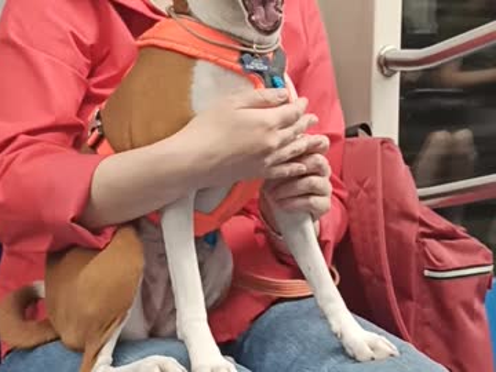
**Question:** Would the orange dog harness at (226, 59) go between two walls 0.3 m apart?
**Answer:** yes

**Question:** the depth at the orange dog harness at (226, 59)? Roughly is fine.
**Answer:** about 1.5 m

